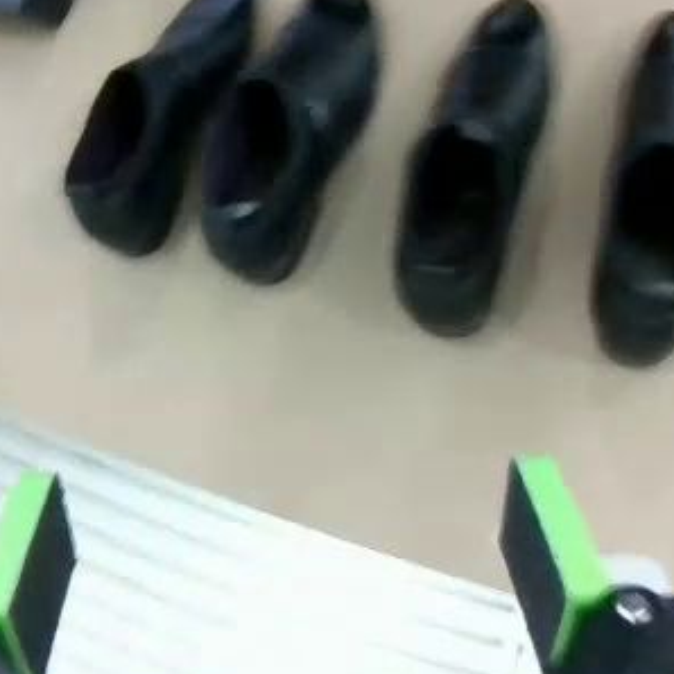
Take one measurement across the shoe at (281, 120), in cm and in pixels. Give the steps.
True span ≈ 9.6 cm
Opposite edges: (229, 95), (346, 151)
Span in the image = √((346 - 229)² + (151 - 95)²) = 130 px
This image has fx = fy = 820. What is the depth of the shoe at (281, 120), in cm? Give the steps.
Depth = focal length · true span / span in the image = 820 · 9.6 / 130 = 60.6 cm
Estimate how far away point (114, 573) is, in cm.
70.9
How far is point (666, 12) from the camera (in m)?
0.573
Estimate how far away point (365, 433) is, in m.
0.557
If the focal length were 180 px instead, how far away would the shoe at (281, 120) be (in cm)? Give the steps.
Depth = focal length · true span / span in the image = 180 · 9.6 / 130 = 13.3 cm
